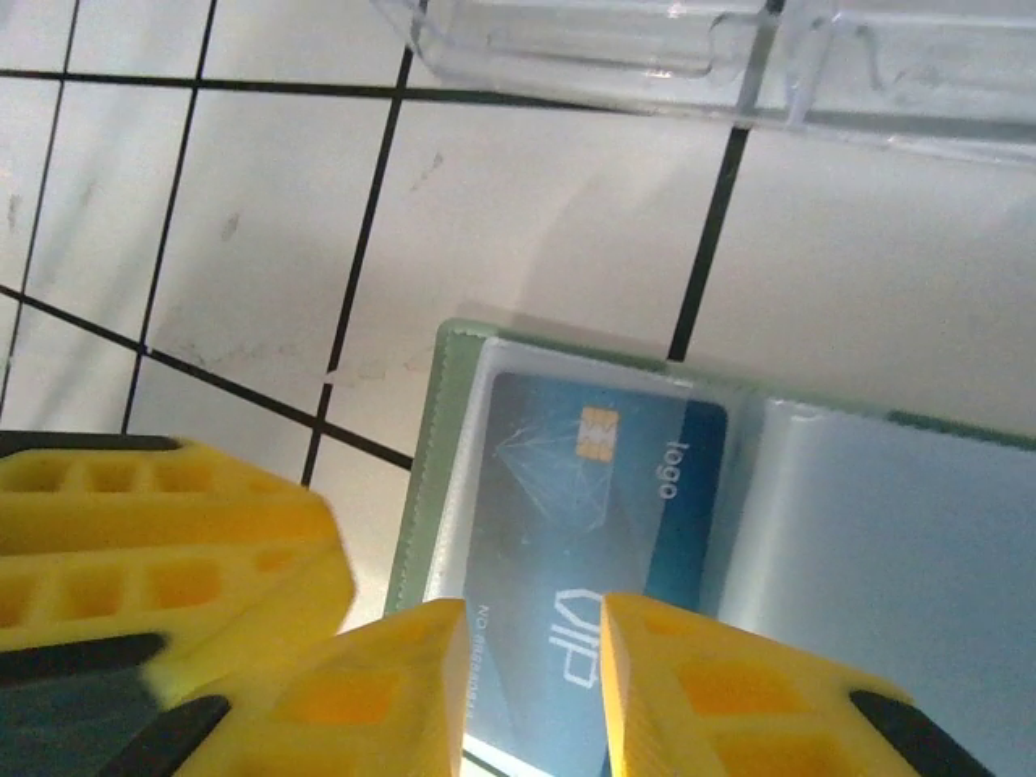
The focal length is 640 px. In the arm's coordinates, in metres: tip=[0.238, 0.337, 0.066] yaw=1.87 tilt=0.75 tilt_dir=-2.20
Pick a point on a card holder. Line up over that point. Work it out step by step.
Card holder: at (858, 567)
Going straight down, the gripper lands at: (638, 582)
Error right in the image ≈ 0.041 m
Error up in the image ≈ 0.005 m
Image right, in the arm's axes = (cos(yaw), sin(yaw)) = (cos(1.87), sin(1.87)) = (-0.295, 0.956)
Image up, in the arm's axes = (-sin(yaw), cos(yaw)) = (-0.956, -0.295)
Move = error right × image right + error up × image up = 0.041 × (-0.295, 0.956) + 0.005 × (-0.956, -0.295) = (-0.017, 0.038) m
Target = tip + move = (0.238, 0.337) + (-0.017, 0.038) = (0.221, 0.375) m
Length of the move = √((-0.017)² + 0.038²) = 0.042 m
Lined up to begin with (within 0.02 m)? 0.042 ≥ 0.02, so no
